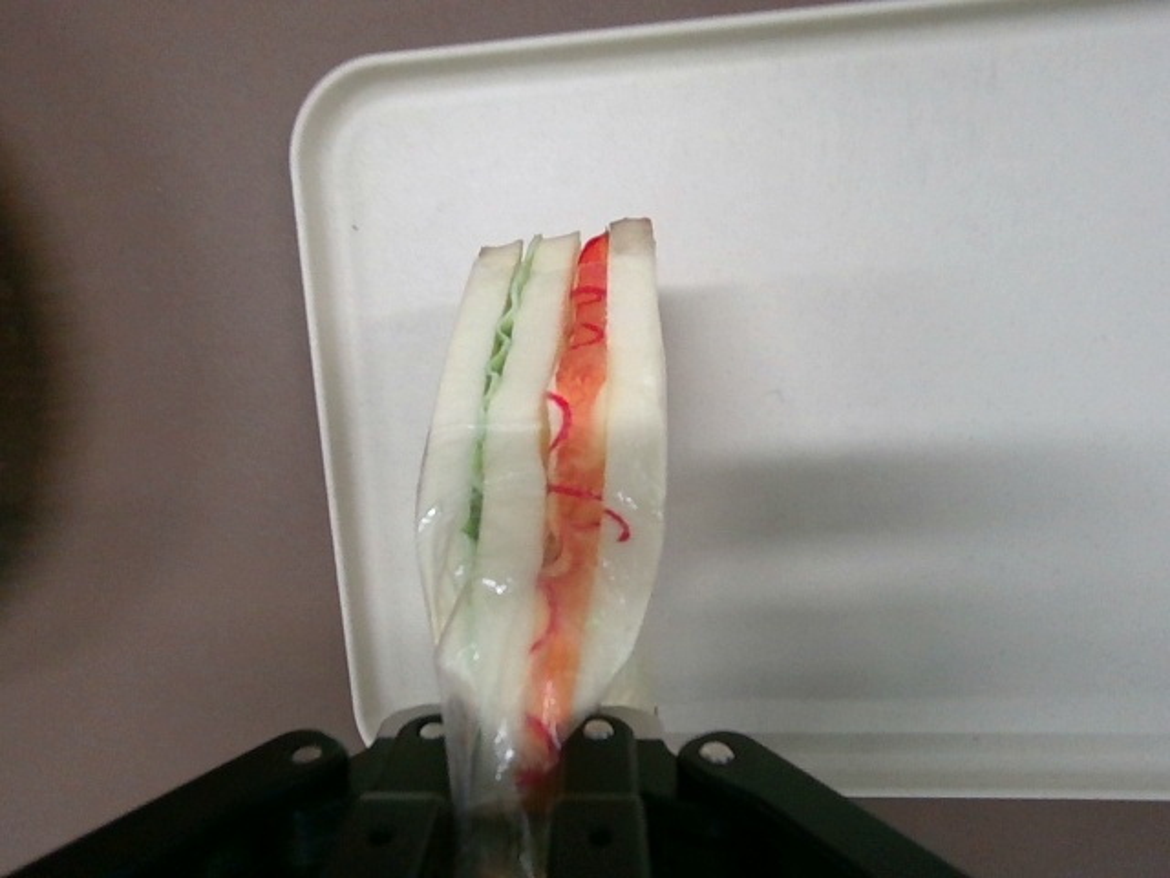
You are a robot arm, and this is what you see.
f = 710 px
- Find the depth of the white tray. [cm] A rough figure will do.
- 24 cm from the camera.
